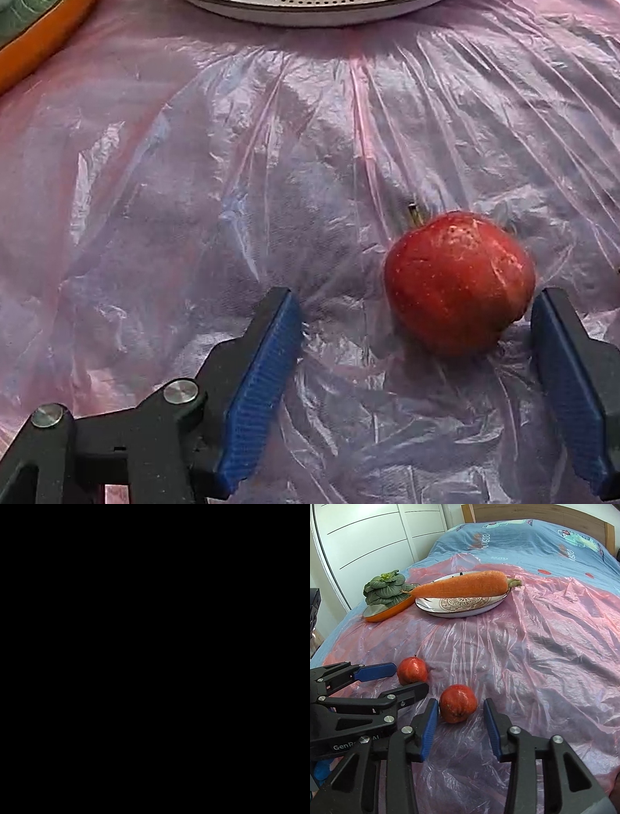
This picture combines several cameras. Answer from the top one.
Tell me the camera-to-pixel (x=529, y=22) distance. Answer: Its depth is about 0.159m.
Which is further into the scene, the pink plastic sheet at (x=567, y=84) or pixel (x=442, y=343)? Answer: That's the pink plastic sheet at (x=567, y=84).
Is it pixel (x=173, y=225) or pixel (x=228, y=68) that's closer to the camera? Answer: Pixel (x=173, y=225) is in front.
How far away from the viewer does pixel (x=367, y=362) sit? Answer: Estimated at 0.116m.
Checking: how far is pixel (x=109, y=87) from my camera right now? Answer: Maybe 0.160m.
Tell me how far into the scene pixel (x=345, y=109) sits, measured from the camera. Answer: Estimated at 0.147m.
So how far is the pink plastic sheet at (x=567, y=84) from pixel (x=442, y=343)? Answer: About 0.104m.
